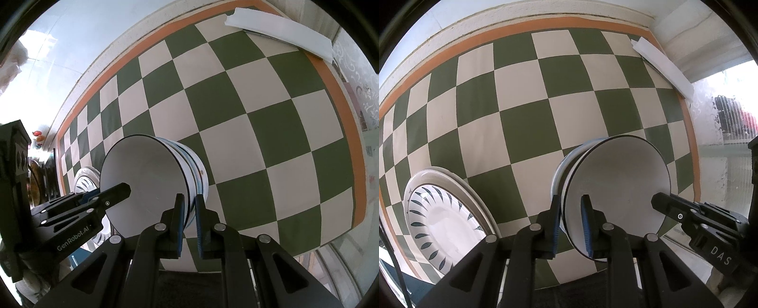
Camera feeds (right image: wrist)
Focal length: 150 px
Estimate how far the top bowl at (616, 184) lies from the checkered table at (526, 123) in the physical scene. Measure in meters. 0.146 meters
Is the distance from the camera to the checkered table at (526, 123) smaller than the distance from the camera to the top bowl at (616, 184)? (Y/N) N
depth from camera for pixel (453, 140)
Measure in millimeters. 173 millimeters
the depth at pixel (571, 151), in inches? 8.2 inches
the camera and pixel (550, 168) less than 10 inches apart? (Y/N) Y
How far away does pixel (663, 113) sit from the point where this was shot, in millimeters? 248 millimeters
